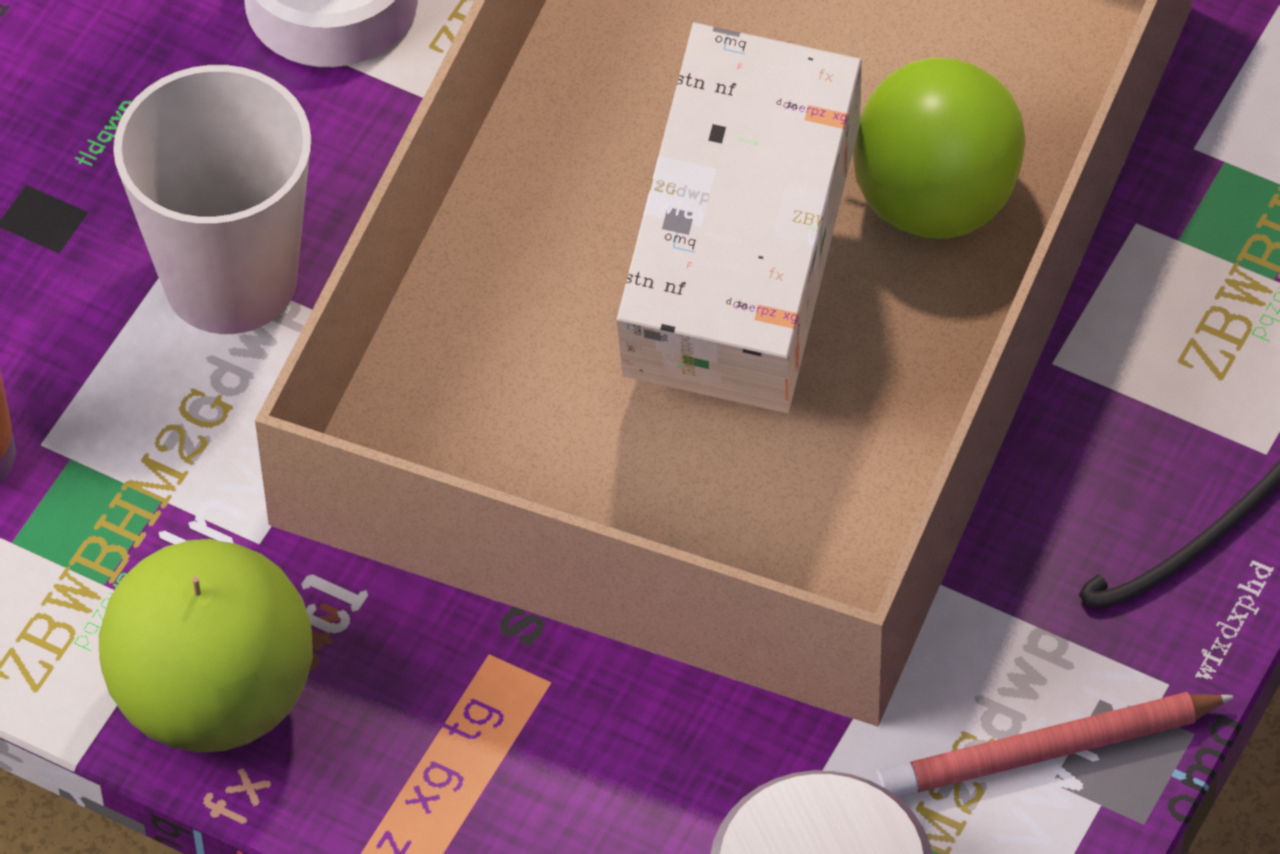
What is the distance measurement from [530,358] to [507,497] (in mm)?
135

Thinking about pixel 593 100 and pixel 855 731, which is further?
pixel 593 100

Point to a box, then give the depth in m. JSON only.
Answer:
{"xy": [740, 217], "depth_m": 2.245}

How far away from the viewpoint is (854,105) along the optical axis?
2.28 metres

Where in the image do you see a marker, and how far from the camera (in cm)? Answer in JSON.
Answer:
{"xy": [1047, 743], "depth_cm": 221.8}

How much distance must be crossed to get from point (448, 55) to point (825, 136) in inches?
6.79

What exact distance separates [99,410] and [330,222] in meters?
0.13

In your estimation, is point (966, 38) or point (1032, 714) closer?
point (1032, 714)

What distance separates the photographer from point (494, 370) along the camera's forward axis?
7.645 ft

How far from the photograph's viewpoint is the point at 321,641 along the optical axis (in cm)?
226.3

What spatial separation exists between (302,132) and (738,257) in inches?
7.32

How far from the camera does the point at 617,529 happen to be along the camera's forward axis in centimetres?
228.6

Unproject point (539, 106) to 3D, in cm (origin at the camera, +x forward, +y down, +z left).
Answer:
(240.4, -13.4, 4.2)

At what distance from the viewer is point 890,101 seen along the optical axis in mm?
2318

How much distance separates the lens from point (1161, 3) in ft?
7.72

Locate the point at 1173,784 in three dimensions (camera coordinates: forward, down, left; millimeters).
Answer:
(2220, 138, -206)

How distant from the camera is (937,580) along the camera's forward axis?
2263mm

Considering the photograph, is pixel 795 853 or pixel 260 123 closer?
pixel 795 853

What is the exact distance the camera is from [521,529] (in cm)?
222.0
